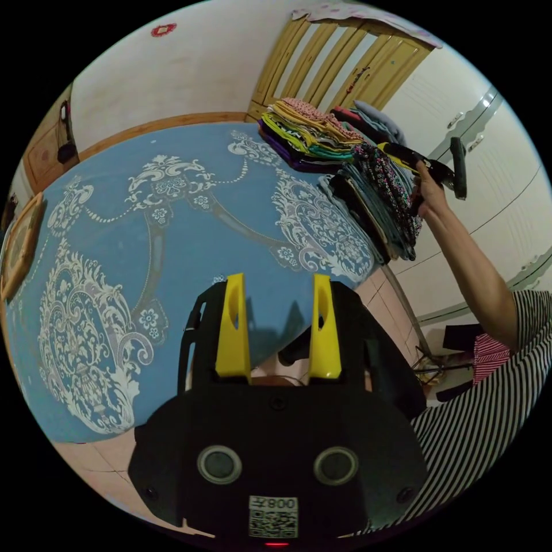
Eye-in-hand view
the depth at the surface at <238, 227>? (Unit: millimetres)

About 422 millimetres.

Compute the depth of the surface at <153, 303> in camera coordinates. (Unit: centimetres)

About 28.3 centimetres.

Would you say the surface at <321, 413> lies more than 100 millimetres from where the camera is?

Nope.

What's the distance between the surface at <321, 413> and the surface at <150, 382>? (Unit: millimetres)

About 364 millimetres.

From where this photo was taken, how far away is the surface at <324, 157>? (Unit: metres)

About 0.579 metres.

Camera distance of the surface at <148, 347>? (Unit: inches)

About 9.7 inches.

